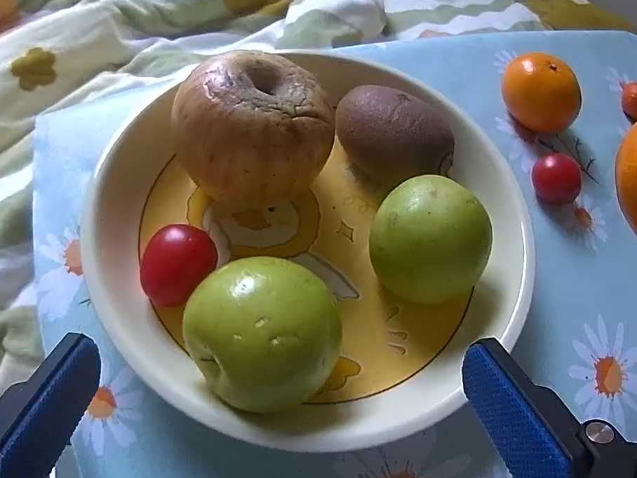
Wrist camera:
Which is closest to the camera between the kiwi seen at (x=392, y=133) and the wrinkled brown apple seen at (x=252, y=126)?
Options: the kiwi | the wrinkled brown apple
the wrinkled brown apple
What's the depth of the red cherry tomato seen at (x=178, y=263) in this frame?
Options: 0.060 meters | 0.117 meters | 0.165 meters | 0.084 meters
0.165 meters
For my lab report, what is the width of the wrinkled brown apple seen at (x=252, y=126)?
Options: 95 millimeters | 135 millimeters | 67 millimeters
67 millimeters
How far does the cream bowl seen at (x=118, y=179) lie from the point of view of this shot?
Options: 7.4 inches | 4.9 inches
7.4 inches
